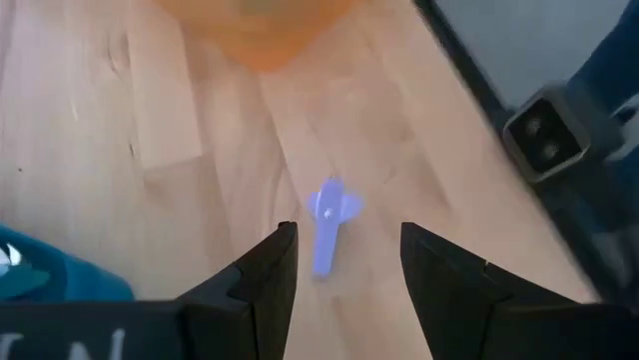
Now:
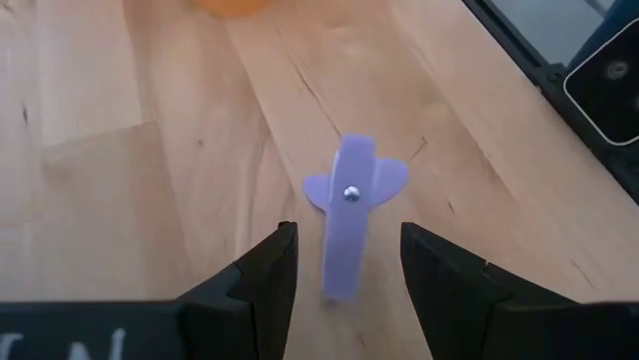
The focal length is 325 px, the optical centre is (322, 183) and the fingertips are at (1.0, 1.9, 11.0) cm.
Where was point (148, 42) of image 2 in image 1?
[204, 92]
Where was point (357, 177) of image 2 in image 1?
[332, 205]
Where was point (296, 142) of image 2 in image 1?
[302, 169]
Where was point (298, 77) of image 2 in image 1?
[307, 119]
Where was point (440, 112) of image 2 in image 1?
[411, 148]
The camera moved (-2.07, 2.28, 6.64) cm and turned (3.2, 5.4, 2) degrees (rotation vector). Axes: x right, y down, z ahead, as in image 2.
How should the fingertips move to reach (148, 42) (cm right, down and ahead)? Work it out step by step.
Same point in image 1: (204, 92)
Lens distortion: small
Without the rotation = (204, 92) rotated by (-3.2, -5.4, -2) degrees = (167, 113)
Parallax in y = 113 - 42 = 71 px
Pixels from centre = 113 - 183 = -70 px
Depth = (focal length * move down - pixels from centre * move ahead) / parallax = (325 * 2.28 - (-70) * 6.64) / 71 = (741 - (-464.8)) / 71 = 1205.8 / 71 = 17.0 cm
Right of the camera ≈ -9.2 cm
Down from the camera ≈ -7.5 cm
From the fingertips = (right, down, depth) - fingertips = (-9.2, -7.5, 17.0) - (1.0, 1.9, 11.0) = (-10.2, -9.4, 6.0) cm
Would closing now pinch that exact spot? no
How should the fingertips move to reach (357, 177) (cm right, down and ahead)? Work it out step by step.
Same point in image 1: (332, 205)
Lens distortion: small
Without the rotation = (332, 205) rotated by (-3.2, -5.4, -2) degrees = (302, 224)
Parallax in x = 302 - 357 = -55 px
Pixels from centre = 302 - 322 = -20 px
Depth = (focal length * move right - pixels from centre * move ahead) / parallax = (325 * (-2.07) - (-20) * 6.64) / (-55) = (-672.75 - (-132.8)) / (-55) = -539.95 / (-55) = 9.8 cm
Right of the camera = (x - centre x) * depth / focal length = (357 - 322) * 9.8 / 325 = 1.1 cm
Down from the camera = (y - centre y) * depth / focal length = (177 - 183) * 9.8 / 325 = -0.2 cm
From the fingertips = (right, down, depth) - fingertips = (1.1, -0.2, 9.8) - (1.0, 1.9, 11.0) = (0.1, -2.1, -1.2) cm
Would closing now pinch that exact spot? no
